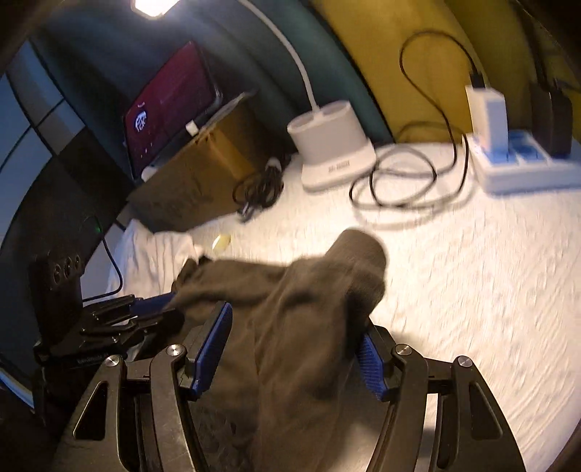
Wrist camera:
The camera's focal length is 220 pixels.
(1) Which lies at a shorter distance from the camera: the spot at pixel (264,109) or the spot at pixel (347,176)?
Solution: spot at pixel (347,176)
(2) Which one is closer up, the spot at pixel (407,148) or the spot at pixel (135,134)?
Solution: spot at pixel (407,148)
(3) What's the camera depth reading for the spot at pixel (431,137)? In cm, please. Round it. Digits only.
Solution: 22
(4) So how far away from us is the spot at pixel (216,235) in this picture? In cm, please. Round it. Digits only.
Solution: 33
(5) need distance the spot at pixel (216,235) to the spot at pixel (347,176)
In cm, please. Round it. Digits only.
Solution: 21
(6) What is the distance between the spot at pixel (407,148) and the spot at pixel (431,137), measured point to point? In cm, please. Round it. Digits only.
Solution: 4
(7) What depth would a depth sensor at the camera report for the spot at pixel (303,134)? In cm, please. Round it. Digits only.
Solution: 26
